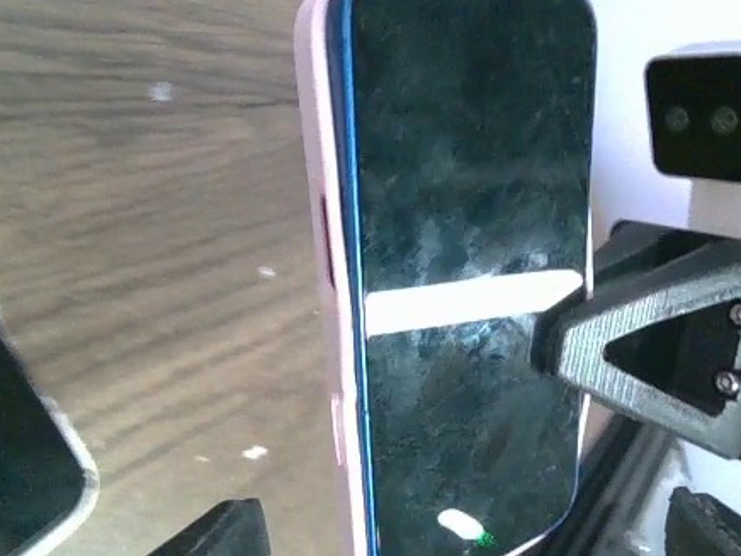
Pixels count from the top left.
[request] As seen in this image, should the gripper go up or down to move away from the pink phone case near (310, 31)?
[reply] down
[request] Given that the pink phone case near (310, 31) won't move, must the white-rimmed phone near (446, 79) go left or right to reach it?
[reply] left
